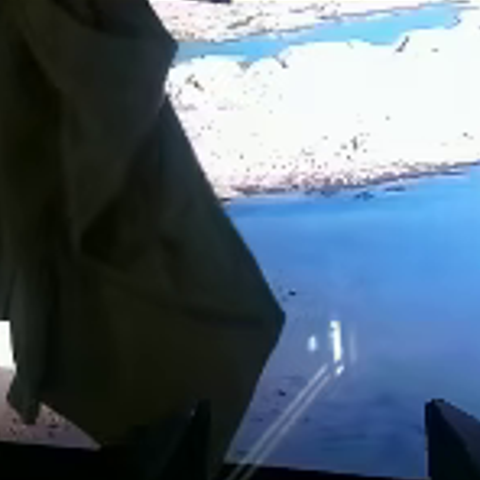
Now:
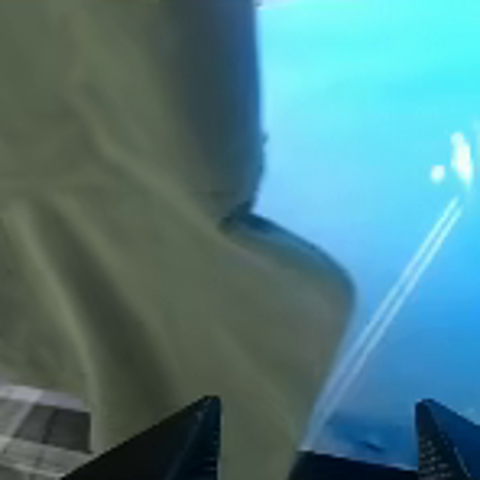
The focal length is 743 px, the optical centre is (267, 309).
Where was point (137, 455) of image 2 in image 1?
on the gripper
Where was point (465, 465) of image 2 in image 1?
on the gripper
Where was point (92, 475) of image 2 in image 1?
on the gripper
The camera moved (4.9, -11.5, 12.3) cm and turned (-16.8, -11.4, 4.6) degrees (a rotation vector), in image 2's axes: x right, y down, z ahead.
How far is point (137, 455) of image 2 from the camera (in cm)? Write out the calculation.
In image 1: it moves with the camera, so can't triangulate
Depth ~ 12.9 cm
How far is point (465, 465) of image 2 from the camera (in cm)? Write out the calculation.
In image 1: it moves with the camera, so can't triangulate
Depth ~ 13.4 cm
